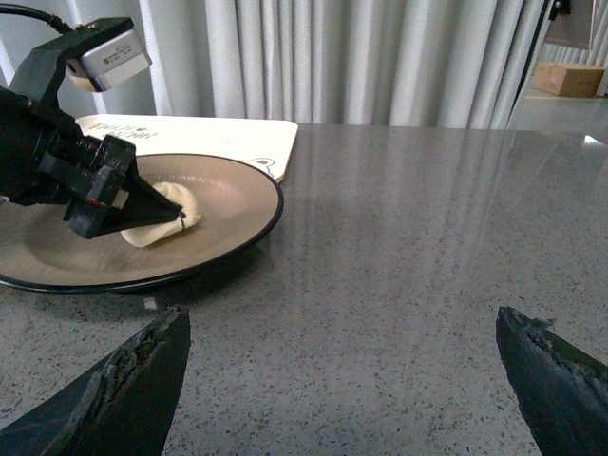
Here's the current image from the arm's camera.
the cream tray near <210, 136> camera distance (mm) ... 621
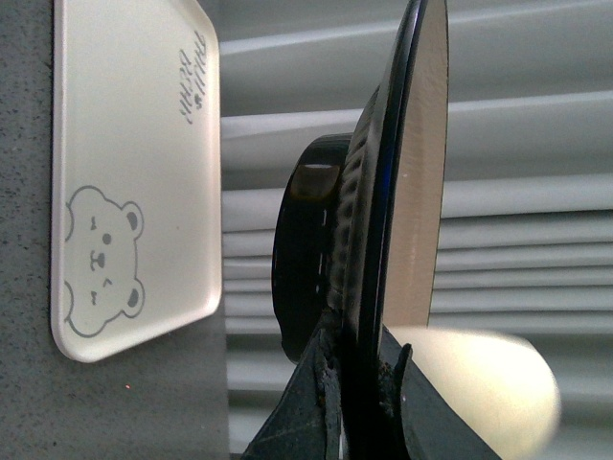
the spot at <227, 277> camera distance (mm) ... 566
